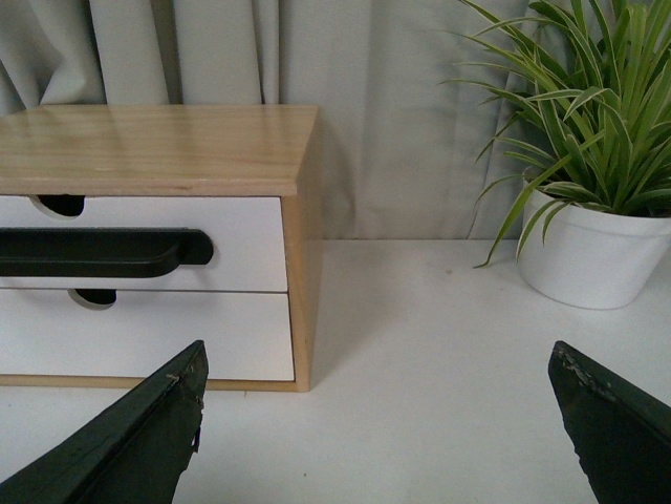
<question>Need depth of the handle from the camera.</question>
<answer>29.1 centimeters</answer>
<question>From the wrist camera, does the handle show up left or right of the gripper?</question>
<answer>left</answer>
